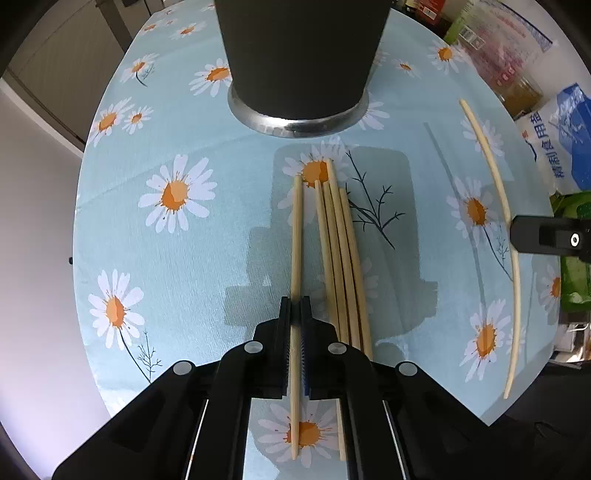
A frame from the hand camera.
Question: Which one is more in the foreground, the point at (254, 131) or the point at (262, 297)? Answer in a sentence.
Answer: Between the point at (254, 131) and the point at (262, 297), the lens is nearest to the point at (262, 297).

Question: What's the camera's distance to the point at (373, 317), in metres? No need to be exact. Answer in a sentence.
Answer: From the lens, the point at (373, 317) is about 0.13 metres away.

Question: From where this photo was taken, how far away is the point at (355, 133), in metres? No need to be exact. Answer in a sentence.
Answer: From where the picture was taken, the point at (355, 133) is about 0.15 metres away.

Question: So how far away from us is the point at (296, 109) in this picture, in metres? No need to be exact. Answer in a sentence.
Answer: The camera sees the point at (296, 109) at a depth of 0.13 metres.

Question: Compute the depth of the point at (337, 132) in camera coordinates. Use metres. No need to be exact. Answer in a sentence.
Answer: The estimated depth of the point at (337, 132) from the camera is 0.15 metres.

